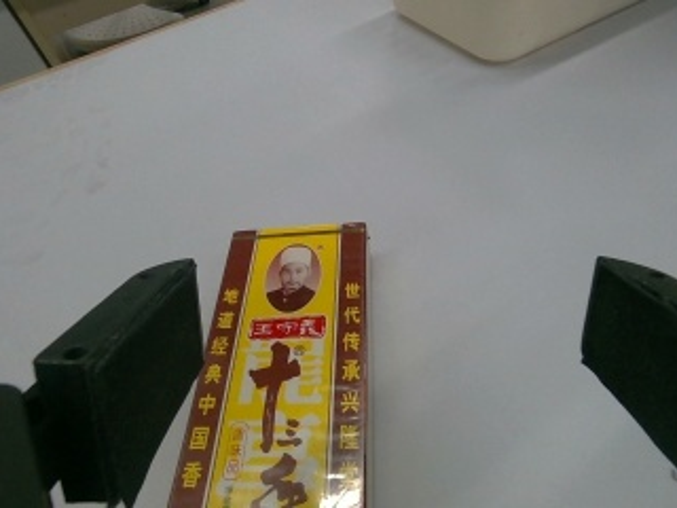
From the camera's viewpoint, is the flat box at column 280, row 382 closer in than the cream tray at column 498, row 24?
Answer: Yes.
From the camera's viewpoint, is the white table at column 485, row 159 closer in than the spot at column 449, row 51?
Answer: Yes.
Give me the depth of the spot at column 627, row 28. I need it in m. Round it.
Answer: 0.31 m.
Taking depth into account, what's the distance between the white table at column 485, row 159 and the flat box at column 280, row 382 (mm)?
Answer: 162 mm.
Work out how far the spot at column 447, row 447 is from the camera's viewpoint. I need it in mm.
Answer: 156 mm.
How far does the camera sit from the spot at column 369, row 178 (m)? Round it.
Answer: 0.25 m.
